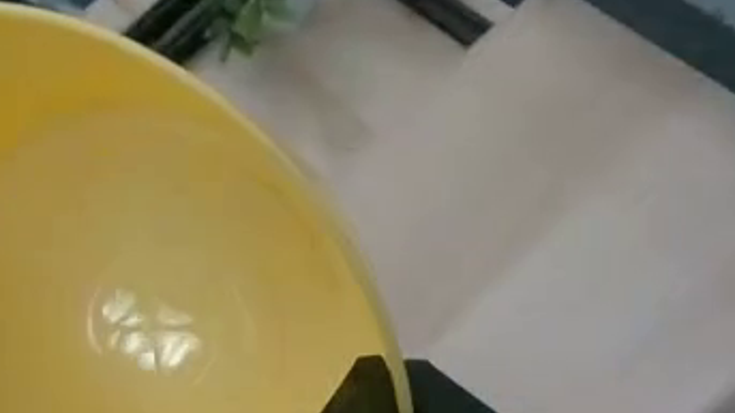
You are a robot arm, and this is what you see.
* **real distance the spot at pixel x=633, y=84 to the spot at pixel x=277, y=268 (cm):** 24.3
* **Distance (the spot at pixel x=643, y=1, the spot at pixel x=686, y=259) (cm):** 11.6
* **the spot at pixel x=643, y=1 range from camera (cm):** 31.6
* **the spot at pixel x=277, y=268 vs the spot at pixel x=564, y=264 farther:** spot at pixel x=564, y=264
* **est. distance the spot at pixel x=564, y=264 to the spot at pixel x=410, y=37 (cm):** 32.8
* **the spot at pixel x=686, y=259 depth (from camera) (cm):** 27.9
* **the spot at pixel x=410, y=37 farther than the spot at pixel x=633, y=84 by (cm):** 25.5
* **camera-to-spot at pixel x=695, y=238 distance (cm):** 28.2
